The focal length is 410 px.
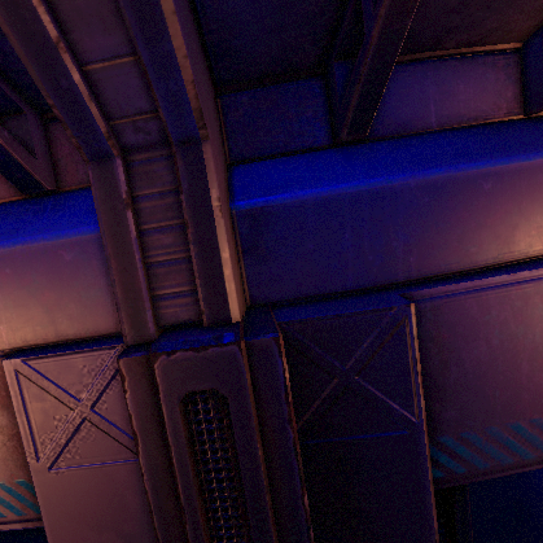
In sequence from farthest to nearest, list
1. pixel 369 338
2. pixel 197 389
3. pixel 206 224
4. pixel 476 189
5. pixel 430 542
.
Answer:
pixel 476 189
pixel 430 542
pixel 369 338
pixel 206 224
pixel 197 389

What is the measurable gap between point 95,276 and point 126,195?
1.14 ft

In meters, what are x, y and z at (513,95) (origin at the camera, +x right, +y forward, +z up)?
(0.87, 1.62, 0.64)

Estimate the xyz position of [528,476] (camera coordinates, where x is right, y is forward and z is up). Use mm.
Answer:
(1403, 2388, -1136)

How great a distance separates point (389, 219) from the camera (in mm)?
1368

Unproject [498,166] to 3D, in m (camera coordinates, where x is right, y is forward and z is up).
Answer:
(0.72, 1.43, 0.34)

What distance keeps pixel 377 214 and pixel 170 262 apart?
0.68 m

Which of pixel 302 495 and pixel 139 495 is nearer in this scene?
pixel 302 495

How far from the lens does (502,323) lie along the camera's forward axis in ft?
4.39

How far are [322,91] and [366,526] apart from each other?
139 cm

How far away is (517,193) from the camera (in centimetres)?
146

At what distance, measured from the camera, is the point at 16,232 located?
1.27 metres

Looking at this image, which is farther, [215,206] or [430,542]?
[430,542]

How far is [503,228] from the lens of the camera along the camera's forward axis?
1454 mm

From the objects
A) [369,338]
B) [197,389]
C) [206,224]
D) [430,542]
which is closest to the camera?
[197,389]

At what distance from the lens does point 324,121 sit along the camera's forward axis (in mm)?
1474

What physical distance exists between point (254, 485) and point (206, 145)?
2.82ft

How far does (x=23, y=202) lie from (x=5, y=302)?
35 cm

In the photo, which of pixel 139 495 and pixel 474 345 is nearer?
pixel 139 495

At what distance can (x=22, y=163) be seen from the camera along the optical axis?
118cm

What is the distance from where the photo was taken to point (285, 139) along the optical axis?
1.47m

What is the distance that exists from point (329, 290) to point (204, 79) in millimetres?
733

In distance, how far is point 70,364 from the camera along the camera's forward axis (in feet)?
3.82
